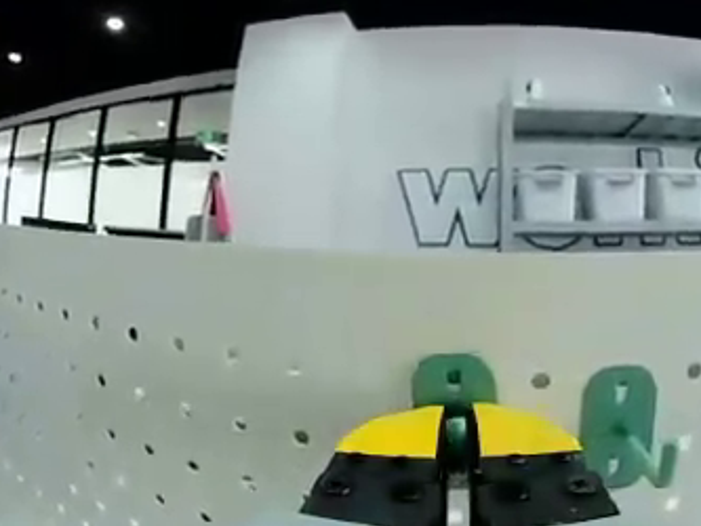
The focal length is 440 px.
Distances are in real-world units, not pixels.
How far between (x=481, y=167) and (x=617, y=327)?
2428 mm

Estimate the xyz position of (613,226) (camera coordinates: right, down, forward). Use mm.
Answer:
(1152, -141, 1713)

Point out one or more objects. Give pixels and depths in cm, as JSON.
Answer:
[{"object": "green hook", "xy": [455, 396], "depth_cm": 12.5}, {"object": "pegboard", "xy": [158, 396], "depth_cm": 16.6}]

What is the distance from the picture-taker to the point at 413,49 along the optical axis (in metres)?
2.47

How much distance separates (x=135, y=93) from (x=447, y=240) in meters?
3.29

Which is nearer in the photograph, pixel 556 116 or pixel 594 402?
pixel 594 402

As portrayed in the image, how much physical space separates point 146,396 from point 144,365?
14 millimetres

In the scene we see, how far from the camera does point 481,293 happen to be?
127 millimetres

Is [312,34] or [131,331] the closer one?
[131,331]

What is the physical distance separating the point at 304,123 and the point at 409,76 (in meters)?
0.69

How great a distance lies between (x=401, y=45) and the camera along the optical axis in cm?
249.5

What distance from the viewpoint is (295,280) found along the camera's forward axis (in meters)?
0.14

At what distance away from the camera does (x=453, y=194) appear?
243.5 cm

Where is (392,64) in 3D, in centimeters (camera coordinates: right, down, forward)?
(22.1, -120.2, 250.7)

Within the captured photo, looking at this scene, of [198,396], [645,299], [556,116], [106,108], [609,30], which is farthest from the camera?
[106,108]

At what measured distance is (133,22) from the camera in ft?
9.98

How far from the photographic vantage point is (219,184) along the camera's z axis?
2446 millimetres

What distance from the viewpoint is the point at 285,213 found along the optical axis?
2.51 metres
